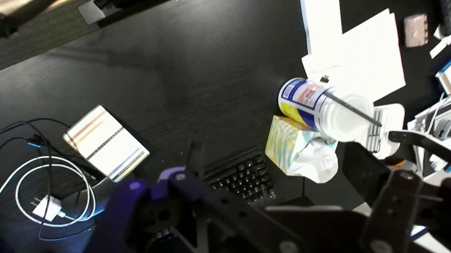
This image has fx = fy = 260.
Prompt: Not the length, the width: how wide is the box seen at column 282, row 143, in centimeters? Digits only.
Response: 11.0

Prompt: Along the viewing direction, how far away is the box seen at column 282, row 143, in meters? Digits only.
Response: 0.629

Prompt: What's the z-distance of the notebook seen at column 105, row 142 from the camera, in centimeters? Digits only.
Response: 56.3

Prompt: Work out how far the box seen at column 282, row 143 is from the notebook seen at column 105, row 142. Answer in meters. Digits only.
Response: 0.404

